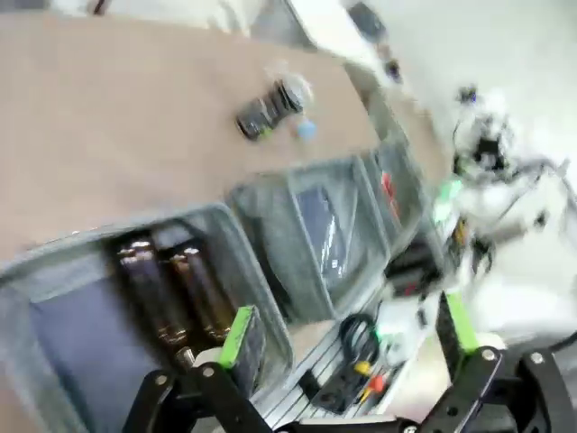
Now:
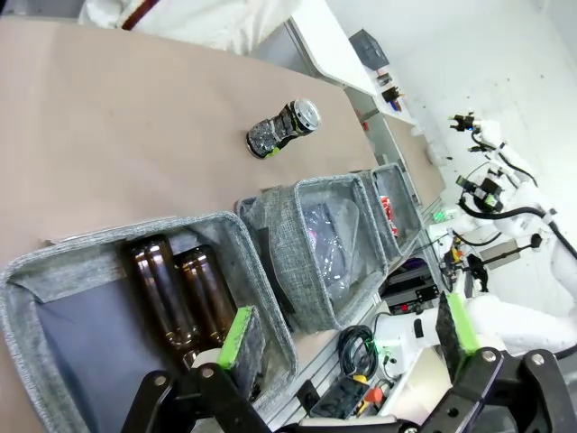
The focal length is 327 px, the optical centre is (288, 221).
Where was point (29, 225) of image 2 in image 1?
[16, 227]
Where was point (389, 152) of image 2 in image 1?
[391, 126]
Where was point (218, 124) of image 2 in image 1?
[209, 108]
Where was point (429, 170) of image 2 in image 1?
[433, 143]
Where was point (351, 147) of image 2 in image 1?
[350, 125]
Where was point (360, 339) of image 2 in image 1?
[363, 325]
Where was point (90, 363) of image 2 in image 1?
[84, 363]
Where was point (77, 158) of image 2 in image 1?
[62, 154]
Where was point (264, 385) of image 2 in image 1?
[261, 380]
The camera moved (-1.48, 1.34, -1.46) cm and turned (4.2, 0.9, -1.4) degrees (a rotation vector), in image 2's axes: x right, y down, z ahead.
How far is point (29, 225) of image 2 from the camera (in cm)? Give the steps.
In image 1: (16, 227)
Lens distortion: too large to triangulate
Depth ≈ 25.2 cm
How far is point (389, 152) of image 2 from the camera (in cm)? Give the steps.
In image 1: (391, 126)
Lens distortion: too large to triangulate
Depth ≈ 172.5 cm
